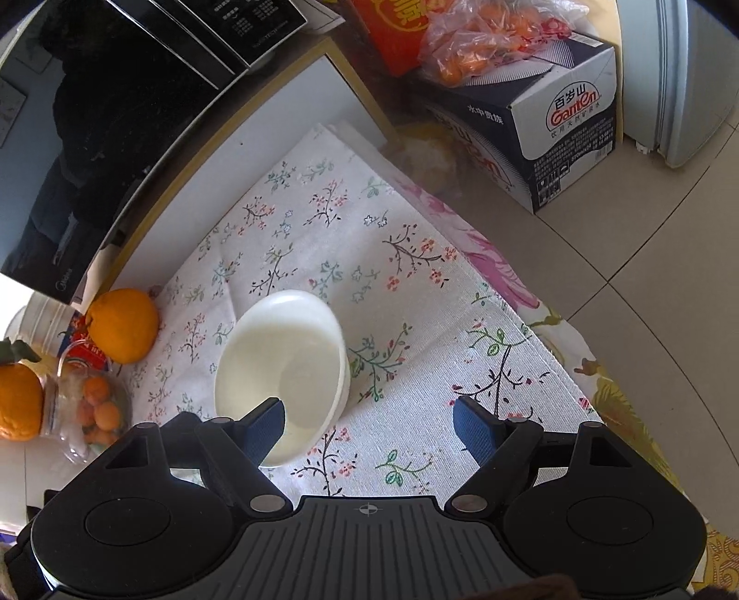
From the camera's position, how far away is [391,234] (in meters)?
0.247

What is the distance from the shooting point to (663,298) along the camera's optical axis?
377mm

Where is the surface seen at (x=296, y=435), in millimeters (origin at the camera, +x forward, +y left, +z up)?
(223, 50, -79)

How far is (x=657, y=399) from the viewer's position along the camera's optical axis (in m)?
0.348

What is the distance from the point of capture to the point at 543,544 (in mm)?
42

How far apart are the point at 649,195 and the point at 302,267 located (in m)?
0.588

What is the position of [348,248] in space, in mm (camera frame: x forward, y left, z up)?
(268, 17, 57)

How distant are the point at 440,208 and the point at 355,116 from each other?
0.237 meters

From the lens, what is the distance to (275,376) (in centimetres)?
25.3

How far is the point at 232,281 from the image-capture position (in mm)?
330

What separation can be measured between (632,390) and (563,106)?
1.333ft

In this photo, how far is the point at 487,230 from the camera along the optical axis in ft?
1.845

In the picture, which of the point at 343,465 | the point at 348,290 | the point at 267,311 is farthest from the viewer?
the point at 348,290

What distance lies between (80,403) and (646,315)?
78.6 centimetres

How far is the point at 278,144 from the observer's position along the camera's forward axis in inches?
14.63

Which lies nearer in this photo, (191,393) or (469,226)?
(469,226)

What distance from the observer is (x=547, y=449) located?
7.6 cm

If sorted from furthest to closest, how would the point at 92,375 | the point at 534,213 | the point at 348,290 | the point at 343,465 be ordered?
the point at 534,213 > the point at 92,375 > the point at 348,290 > the point at 343,465

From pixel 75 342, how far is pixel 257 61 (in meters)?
0.415

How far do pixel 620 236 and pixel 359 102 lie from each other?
0.447m

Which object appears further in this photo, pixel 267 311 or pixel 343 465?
pixel 267 311

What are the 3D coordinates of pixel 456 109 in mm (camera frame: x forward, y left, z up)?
(441, -131, 320)

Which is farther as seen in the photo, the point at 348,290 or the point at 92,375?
the point at 92,375
